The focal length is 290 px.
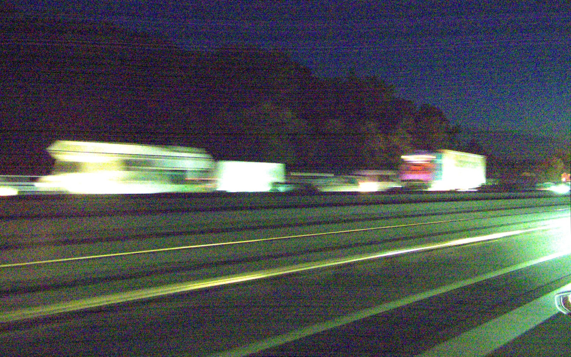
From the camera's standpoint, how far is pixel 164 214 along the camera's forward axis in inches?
102

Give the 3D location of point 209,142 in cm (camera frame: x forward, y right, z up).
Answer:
(5341, -1432, 676)

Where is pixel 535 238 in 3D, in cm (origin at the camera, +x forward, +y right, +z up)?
(711, 602, -136)

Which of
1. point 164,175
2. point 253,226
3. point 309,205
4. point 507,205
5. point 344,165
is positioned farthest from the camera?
point 344,165

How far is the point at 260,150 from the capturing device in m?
53.5

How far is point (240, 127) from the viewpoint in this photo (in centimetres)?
5625

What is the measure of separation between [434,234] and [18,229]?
5017mm

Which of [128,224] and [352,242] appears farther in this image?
[352,242]

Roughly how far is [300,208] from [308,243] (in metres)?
0.41

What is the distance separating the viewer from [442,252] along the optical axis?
545 centimetres

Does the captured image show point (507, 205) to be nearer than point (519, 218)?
Yes

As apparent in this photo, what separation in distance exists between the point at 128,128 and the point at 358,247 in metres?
66.9

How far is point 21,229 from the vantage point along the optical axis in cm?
206

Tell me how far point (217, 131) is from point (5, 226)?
182 ft

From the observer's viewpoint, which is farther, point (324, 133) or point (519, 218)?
point (324, 133)

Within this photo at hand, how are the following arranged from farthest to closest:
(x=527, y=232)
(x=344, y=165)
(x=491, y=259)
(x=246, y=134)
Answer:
1. (x=344, y=165)
2. (x=246, y=134)
3. (x=527, y=232)
4. (x=491, y=259)

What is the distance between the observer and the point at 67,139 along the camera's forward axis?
48884mm

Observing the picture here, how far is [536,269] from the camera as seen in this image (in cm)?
509

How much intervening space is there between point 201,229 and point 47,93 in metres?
70.7

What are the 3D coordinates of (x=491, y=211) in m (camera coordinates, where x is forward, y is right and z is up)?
(5.59, 3.89, -0.56)

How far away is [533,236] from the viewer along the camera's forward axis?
7.48 m

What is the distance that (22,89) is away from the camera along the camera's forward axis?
56.2 meters

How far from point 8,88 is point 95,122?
14339mm
